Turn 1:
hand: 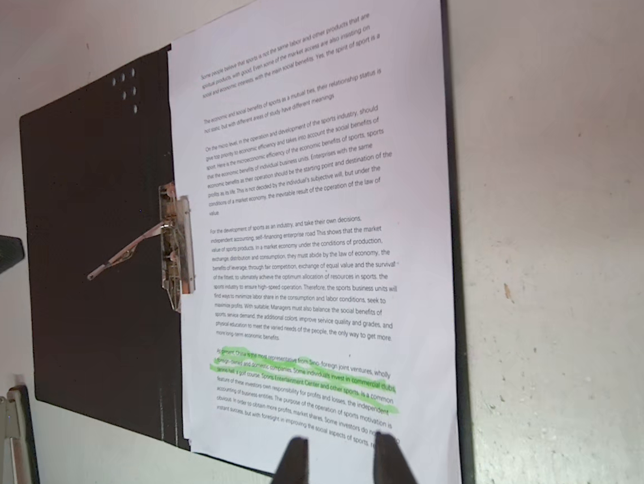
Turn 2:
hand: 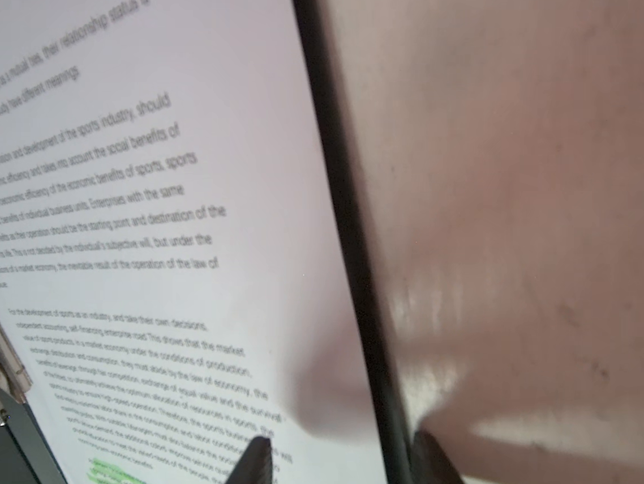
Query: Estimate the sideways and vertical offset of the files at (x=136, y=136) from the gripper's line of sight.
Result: 0.050 metres to the left; 0.066 metres up.
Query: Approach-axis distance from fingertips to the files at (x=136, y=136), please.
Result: 0.037 metres.
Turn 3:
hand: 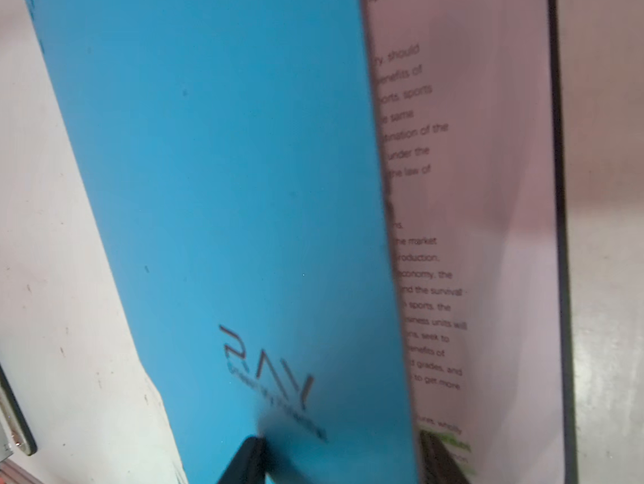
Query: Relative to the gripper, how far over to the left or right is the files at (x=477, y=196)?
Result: 0.052 metres to the right.
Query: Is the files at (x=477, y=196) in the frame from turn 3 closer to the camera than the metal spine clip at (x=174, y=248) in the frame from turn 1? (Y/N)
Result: Y.
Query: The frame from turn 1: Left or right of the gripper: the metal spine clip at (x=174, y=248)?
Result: Left.
